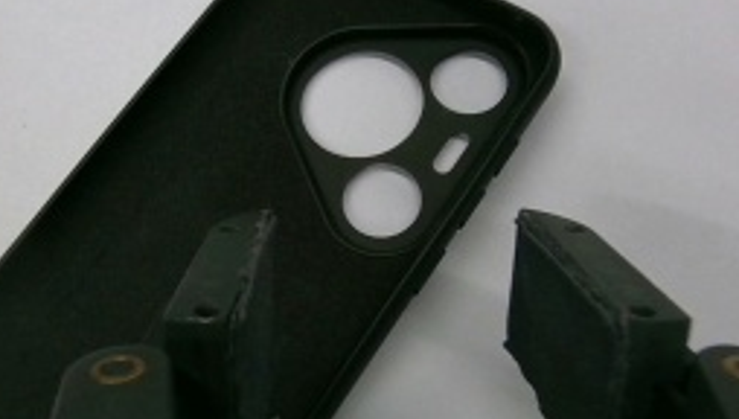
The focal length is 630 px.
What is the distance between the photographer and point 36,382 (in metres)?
0.132

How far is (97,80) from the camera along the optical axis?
16.1 cm

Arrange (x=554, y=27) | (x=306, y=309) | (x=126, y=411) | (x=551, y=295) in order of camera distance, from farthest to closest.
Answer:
1. (x=554, y=27)
2. (x=306, y=309)
3. (x=551, y=295)
4. (x=126, y=411)

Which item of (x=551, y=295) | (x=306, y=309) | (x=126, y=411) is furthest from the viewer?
(x=306, y=309)

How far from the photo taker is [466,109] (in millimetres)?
150

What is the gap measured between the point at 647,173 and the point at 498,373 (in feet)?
0.181

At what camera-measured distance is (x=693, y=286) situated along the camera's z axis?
13.2cm

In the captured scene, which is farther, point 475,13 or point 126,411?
point 475,13

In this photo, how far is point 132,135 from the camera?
0.499ft

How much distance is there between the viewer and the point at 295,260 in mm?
139

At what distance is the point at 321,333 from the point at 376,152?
0.044 metres

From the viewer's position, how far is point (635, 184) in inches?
5.52

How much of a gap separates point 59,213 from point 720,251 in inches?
5.75

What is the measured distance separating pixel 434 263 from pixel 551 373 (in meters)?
0.051

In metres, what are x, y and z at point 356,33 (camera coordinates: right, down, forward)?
(-0.003, -0.044, 0.158)

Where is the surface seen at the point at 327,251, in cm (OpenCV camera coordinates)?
(-0.9, 0.9, 13.9)

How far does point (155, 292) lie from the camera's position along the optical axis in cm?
13.8

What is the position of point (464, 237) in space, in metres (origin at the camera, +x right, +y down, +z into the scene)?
(0.020, 0.006, 0.139)

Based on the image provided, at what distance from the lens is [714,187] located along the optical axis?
0.455 feet

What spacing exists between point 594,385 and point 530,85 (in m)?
0.088

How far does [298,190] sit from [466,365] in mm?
53

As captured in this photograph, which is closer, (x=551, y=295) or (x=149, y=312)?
(x=551, y=295)

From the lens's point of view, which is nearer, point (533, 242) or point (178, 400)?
point (178, 400)
